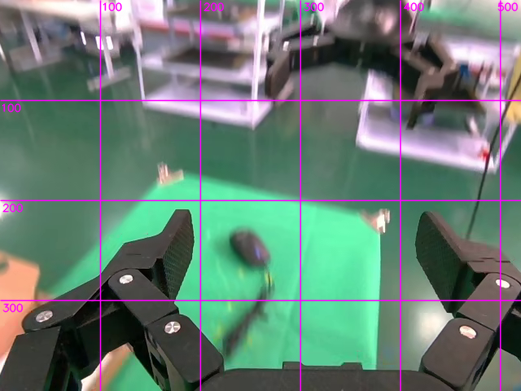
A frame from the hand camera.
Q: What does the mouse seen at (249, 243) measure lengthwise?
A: Roughly 3.7in
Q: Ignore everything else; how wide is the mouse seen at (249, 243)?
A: Roughly 2.1in
